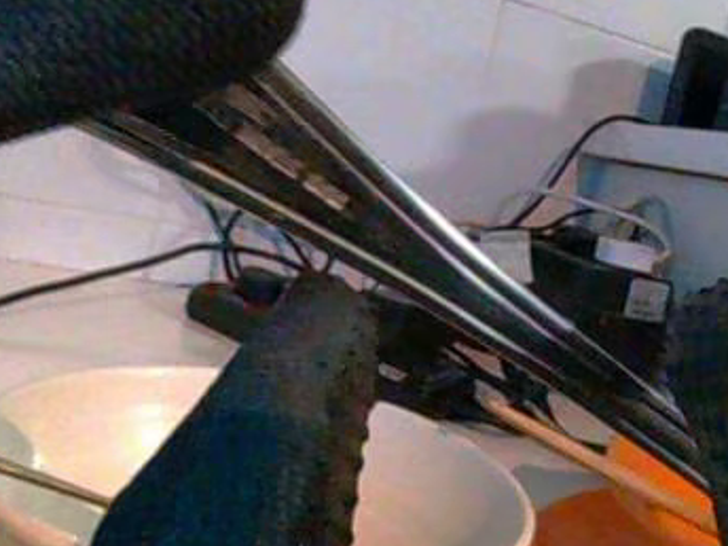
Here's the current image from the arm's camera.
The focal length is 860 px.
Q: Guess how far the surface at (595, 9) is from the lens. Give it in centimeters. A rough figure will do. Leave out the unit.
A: 86
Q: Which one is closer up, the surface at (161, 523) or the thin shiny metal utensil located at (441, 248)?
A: surface at (161, 523)
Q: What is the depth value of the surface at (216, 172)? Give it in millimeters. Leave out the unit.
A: 99
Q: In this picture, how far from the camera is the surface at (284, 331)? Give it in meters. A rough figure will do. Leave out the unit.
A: 0.09
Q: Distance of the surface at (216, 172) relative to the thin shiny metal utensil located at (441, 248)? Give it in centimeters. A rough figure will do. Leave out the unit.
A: 3
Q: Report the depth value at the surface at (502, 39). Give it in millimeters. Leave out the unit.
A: 843
